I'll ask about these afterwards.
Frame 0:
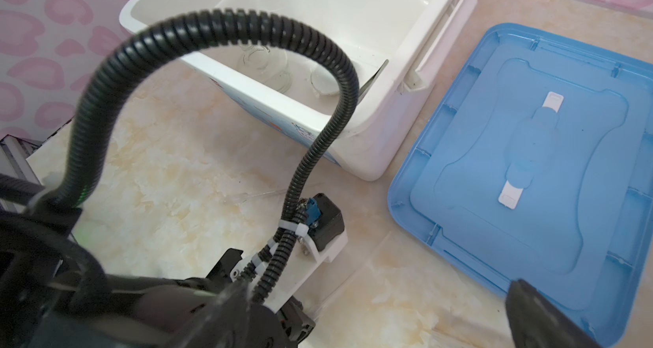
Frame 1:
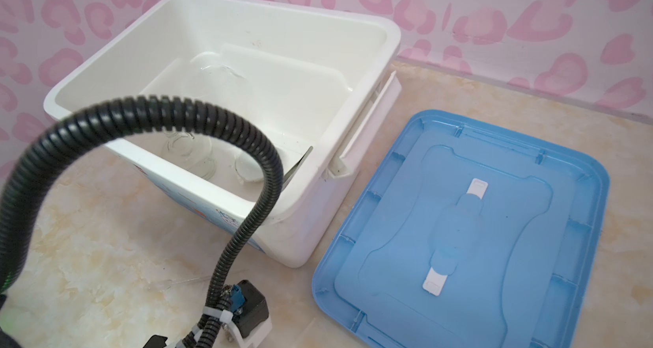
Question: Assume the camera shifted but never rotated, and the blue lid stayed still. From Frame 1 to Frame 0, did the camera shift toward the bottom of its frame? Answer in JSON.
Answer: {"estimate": "yes"}

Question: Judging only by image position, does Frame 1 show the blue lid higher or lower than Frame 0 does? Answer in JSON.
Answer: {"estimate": "lower"}

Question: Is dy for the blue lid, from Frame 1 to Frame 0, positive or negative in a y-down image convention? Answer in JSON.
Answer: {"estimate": "negative"}

